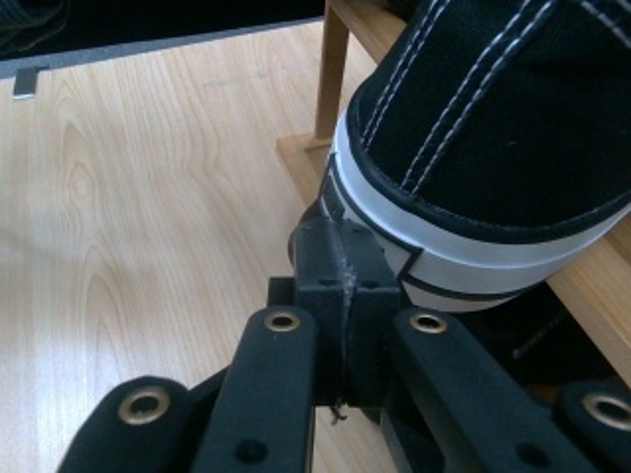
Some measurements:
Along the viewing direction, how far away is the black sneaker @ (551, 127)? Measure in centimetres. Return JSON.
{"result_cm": 10.9}

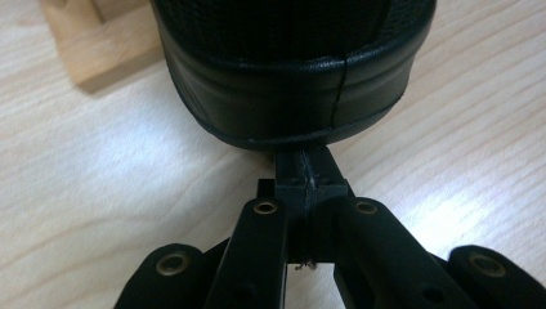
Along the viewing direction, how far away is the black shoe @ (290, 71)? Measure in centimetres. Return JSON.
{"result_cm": 5.8}

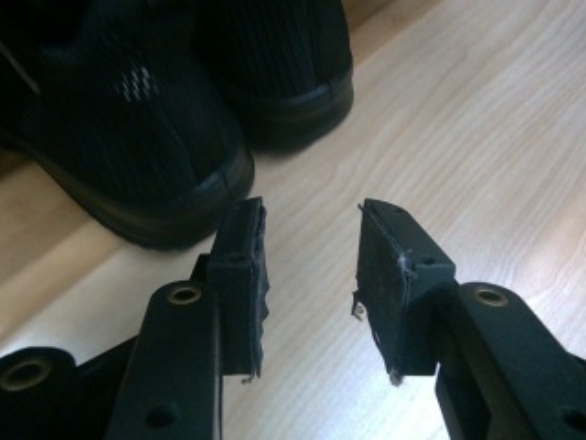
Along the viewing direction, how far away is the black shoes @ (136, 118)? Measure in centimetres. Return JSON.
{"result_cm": 15.1}

